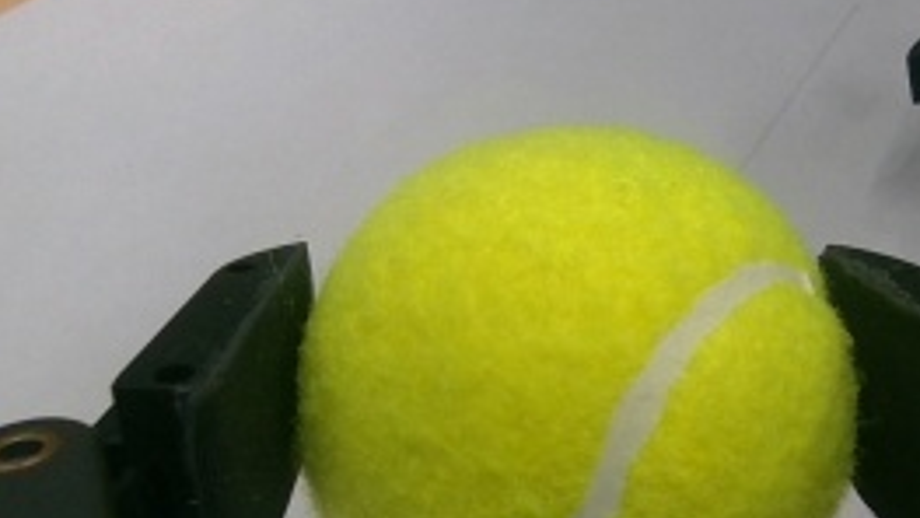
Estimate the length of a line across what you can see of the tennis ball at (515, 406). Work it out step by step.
Real size ≈ 6.7 cm
Edges: (302, 406), (851, 406)
Size in pixels = 851 − 302 = 549 px
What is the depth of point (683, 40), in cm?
36.2
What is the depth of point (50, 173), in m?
0.278
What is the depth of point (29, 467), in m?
0.070
